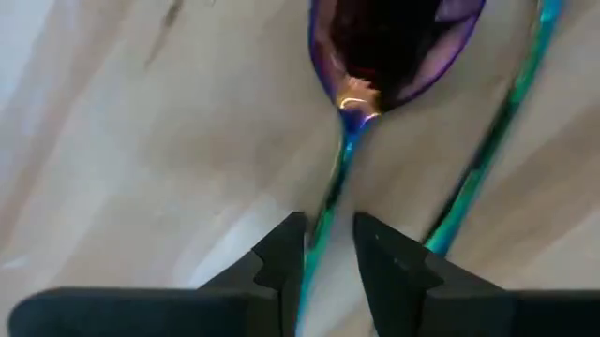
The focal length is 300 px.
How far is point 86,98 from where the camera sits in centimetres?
11.3

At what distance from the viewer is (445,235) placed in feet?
0.398

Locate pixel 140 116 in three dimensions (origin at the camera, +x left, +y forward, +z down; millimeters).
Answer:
(62, 115, -21)

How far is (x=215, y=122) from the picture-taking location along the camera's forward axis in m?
0.114

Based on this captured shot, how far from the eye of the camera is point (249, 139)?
4.55 inches

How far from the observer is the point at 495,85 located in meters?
0.103

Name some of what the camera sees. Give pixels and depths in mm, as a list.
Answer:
- bowl (394,47): 94 mm

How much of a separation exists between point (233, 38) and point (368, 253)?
0.083 m

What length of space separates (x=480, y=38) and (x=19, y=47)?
161 millimetres

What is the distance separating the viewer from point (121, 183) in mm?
124

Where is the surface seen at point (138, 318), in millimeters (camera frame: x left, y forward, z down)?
(19, 35, 17)

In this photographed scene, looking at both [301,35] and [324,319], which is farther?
[324,319]

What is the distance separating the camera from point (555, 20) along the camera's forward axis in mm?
96

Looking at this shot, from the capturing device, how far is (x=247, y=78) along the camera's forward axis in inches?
4.26

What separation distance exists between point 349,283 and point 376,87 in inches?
3.32

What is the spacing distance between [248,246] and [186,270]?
1.28 inches
